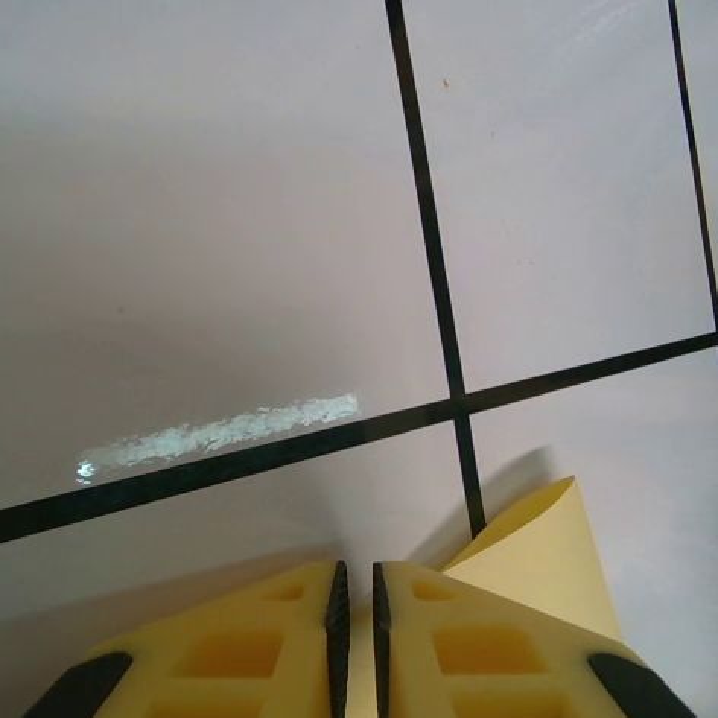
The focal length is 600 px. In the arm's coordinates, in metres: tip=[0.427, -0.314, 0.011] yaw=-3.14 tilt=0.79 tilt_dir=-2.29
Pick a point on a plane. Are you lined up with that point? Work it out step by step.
Plane: pixel (543, 546)
Where the gripper would land if lowered straight down: (344, 582)
Gap right in the picture ≈ 0.042 m
Gap up in the picture ≈ 0.003 m
Picture right, in the arm's axes = (cos(yaw), sin(yaw)) = (cos(-3.14), sin(-3.14)) = (-1.000, -0.002)
Picture up, in the arm's axes = (-sin(yaw), cos(yaw)) = (0.002, -1.000)
Move = gap right × picture right + gap up × picture up = 0.042 × (-1.000, -0.002) + 0.003 × (0.002, -1.000) = (-0.042, -0.003) m
Target = tip + move = (0.427, -0.314) + (-0.042, -0.003) = (0.385, -0.317) m
Distance to move = √((-0.042)² + (-0.003)²) = 0.042 m
Lined up (within 0.02 m)? 0.042 ≥ 0.02, so no
